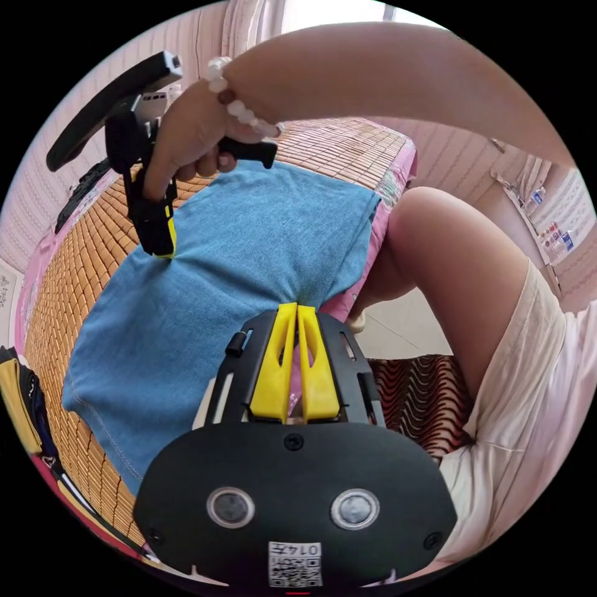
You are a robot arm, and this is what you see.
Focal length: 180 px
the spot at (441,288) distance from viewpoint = 22 cm
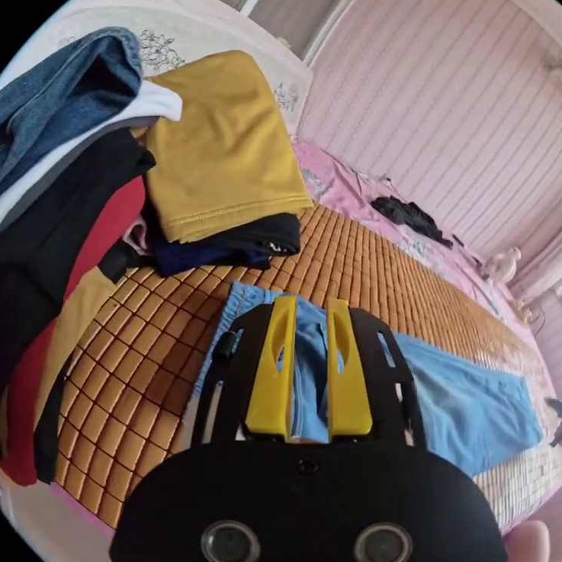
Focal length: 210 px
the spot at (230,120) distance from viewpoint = 27 cm
